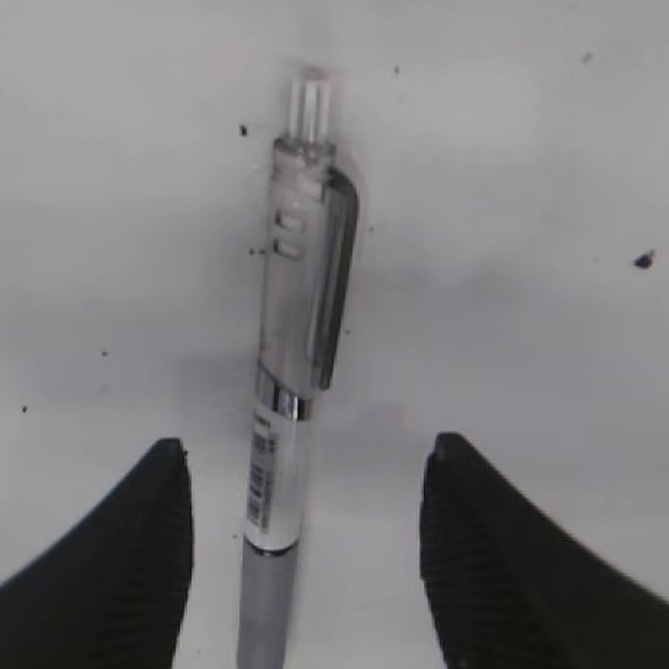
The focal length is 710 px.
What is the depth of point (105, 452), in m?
0.152
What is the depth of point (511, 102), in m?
0.120
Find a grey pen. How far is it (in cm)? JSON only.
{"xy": [314, 200], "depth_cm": 11.9}
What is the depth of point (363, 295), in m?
0.135
